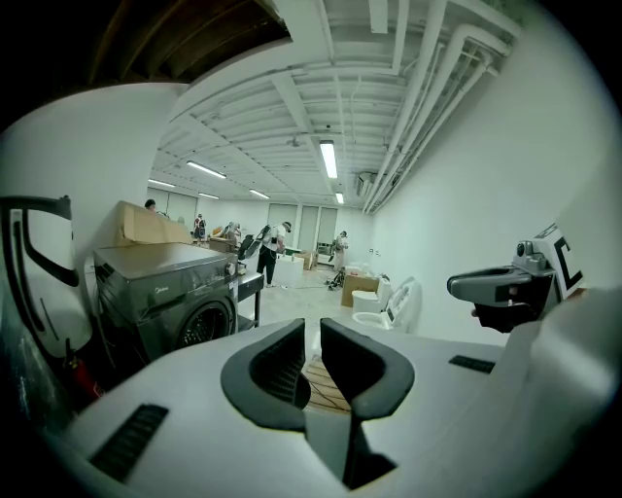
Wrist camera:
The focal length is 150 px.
Q1. What distance separates the surface at [425, 247] from the camera in feet?
A1. 4.7 feet

Q2. how far away is the surface at [180, 271] from the camera in this shot
Use feet.
A2. 1.3 feet

Q3. distance the surface at [358, 121] and the surface at [418, 285]
Use feet.
A3. 7.0 feet

Q4. Compute the norm of the vector from the surface at [350, 150] to the surface at [295, 200]. Use feet.
A4. 8.9 feet

Q5. Camera distance of the surface at [418, 285] in feet?
A5. 4.4 feet

